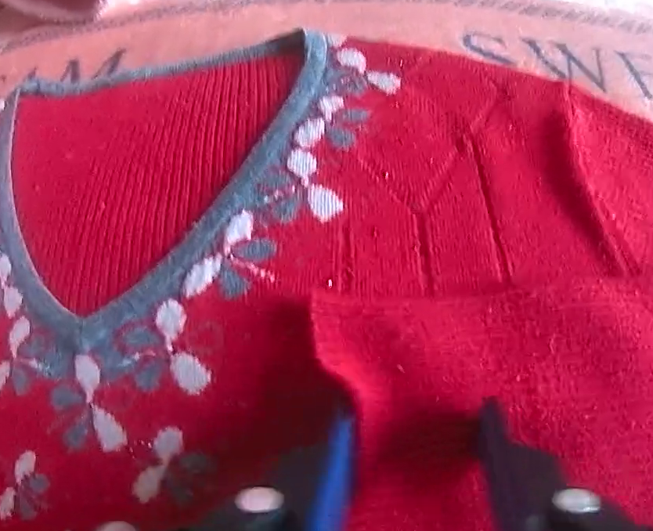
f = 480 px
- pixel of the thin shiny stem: not visible
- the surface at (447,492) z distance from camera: 0.112 m
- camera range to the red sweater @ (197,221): 0.160 m
